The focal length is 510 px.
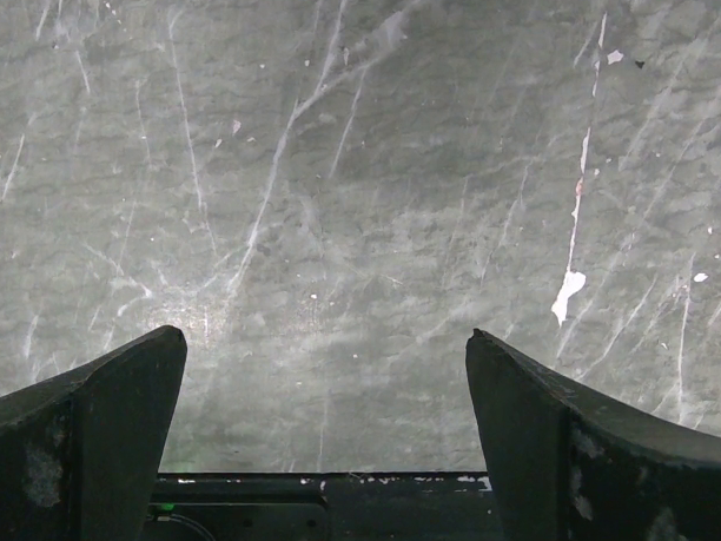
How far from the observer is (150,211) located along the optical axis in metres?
0.273

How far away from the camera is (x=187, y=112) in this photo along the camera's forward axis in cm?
26.3

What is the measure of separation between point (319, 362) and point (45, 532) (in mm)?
228

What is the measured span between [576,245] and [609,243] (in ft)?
0.065

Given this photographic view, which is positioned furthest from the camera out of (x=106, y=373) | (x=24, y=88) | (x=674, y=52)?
(x=674, y=52)

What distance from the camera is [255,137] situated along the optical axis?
0.884 feet

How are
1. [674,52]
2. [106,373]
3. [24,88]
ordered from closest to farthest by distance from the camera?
[106,373]
[24,88]
[674,52]

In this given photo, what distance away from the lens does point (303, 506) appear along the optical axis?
0.318 meters

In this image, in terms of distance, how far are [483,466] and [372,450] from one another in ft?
0.244

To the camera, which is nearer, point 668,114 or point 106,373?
point 106,373

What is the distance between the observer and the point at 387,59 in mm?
266

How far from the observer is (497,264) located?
11.77 inches

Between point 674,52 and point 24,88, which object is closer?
point 24,88

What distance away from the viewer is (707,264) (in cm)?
31.1

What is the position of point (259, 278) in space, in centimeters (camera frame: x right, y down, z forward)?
(-5.7, 0.5, 28.8)

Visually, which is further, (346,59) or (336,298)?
(336,298)

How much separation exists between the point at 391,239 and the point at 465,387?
0.105 meters

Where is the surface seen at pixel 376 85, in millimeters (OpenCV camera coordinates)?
(8, -97, 269)

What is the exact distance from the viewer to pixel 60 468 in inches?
3.23

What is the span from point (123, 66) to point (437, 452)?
288 mm

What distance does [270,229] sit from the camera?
282 millimetres

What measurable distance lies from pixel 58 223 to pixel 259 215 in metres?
0.109

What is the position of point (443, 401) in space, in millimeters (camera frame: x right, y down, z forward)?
(52, 82, 318)
